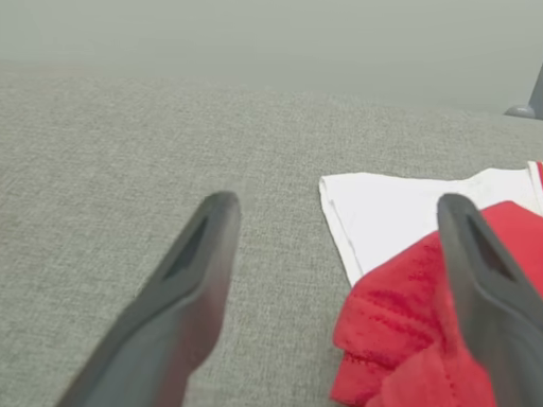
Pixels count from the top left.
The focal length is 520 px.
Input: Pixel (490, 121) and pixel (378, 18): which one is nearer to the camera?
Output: pixel (490, 121)
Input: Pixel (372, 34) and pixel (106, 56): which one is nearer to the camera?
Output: pixel (372, 34)
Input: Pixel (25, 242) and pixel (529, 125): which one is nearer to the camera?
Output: pixel (25, 242)
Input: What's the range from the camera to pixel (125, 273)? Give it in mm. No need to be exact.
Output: 225
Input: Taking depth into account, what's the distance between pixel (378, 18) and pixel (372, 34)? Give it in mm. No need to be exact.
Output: 21
